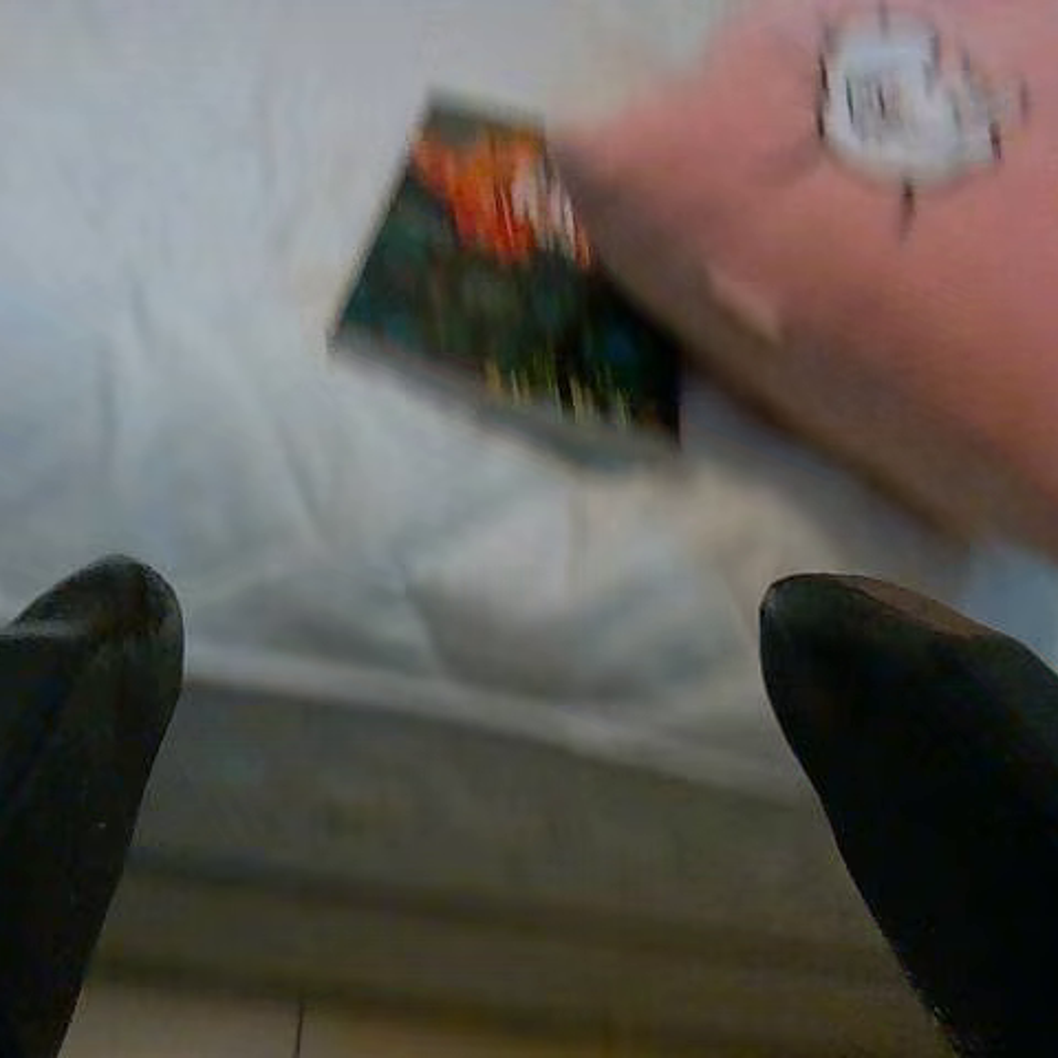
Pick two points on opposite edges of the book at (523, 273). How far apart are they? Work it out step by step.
Physical size ≈ 12.8 cm
Edges: (383, 215), (668, 334)
Size in the image = sqrt((668 - 383)^2 + (334 - 215)^2) = 309 px
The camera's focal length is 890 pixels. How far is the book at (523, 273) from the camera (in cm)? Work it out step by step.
Depth = focal length * physical size / size in the image = 890 * 12.8 / 309 = 36.9 cm
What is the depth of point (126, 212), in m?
0.343
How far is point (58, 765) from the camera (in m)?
0.066
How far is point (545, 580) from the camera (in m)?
0.338
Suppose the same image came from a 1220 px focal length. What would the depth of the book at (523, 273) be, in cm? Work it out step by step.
Depth = focal length * physical size / size in the image = 1220 * 12.8 / 309 = 50.5 cm
